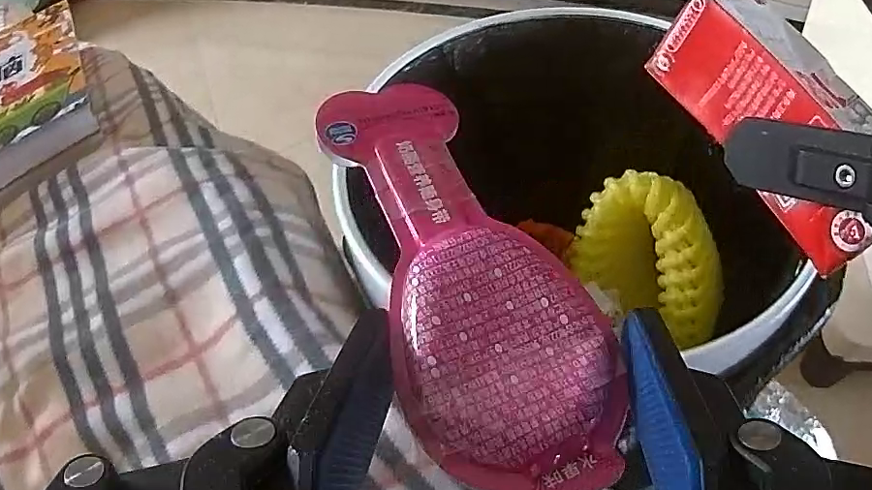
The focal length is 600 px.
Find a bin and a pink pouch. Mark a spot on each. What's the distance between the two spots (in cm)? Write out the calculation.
Bin: pixel (748, 349), depth ≈ 18.0 cm
Pink pouch: pixel (506, 358), depth ≈ 10.6 cm
Offset across the image ≈ 8.4 cm
Depth offset = 18.0 - 10.6 = 7.4 cm
Straight-line distance = sqrt(offset across the image^2 + depth offset^2) = sqrt(8.4^2 + 7.4^2) = 11.2 cm
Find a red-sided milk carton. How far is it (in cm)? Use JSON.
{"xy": [758, 105], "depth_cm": 15.2}
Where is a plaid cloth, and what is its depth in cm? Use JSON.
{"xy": [50, 358], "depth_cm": 17.0}
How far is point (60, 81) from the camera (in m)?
0.273
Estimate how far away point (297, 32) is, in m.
1.287
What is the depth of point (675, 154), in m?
0.314
